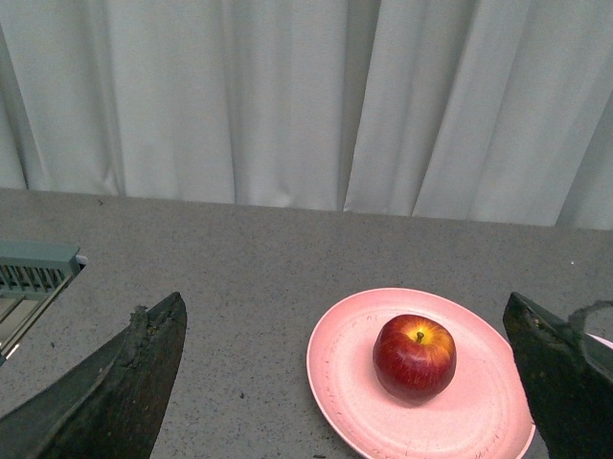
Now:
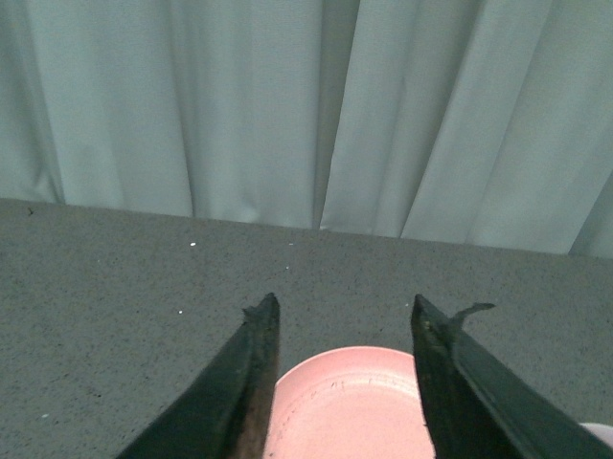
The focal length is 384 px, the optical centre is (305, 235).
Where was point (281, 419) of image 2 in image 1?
[331, 338]
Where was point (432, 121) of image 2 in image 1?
[435, 116]
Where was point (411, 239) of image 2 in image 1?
[421, 217]
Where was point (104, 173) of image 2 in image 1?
[163, 168]
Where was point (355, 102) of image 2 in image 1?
[373, 102]
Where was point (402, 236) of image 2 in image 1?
[413, 214]
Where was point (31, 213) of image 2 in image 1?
[101, 204]
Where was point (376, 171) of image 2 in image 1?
[391, 159]
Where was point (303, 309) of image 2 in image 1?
[337, 268]
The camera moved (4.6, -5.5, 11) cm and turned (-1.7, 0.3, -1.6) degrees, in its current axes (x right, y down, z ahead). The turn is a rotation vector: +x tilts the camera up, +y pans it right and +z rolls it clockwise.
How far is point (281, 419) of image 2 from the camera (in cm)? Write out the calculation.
Match in image 1: (331, 338)
Lens distortion: small
Without the rotation = (331, 338) rotated by (1.7, -0.3, 1.6) degrees = (326, 327)
Parallax in y = 327 - 419 = -92 px
Pixels from centre = 327 - 235 = 92 px
Depth = (focal length * move down - pixels from centre * move ahead) / parallax = (384 * (-5.5) - 92 * 11) / (-92) = (-2112 - 1012) / (-92) = -3124 / (-92) = 34.0 cm
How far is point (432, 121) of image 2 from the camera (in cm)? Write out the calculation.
Match in image 1: (435, 116)
Lens distortion: small
Without the rotation = (435, 116) rotated by (1.7, -0.3, 1.6) degrees = (437, 107)
Parallax in y = 107 - 121 = -14 px
Pixels from centre = 107 - 235 = -128 px
Depth = (focal length * move down - pixels from centre * move ahead) / parallax = (384 * (-5.5) - (-128) * 11) / (-14) = (-2112 - (-1408)) / (-14) = -704 / (-14) = 50.3 cm
